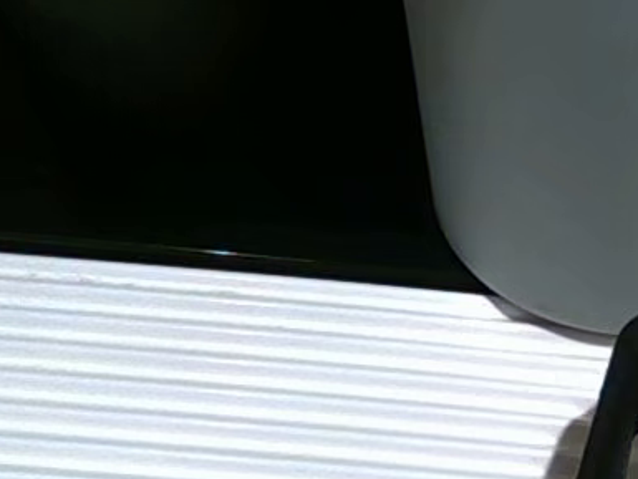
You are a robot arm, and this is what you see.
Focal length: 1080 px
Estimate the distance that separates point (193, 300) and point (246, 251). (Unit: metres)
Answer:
0.011 metres.
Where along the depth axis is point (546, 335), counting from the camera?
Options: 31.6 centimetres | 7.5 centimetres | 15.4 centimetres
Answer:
15.4 centimetres
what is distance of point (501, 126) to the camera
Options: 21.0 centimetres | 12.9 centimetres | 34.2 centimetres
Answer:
12.9 centimetres
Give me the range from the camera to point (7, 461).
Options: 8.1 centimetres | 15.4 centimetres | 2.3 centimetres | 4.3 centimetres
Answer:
15.4 centimetres
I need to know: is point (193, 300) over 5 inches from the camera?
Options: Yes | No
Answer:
Yes
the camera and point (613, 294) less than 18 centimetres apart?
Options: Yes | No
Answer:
Yes
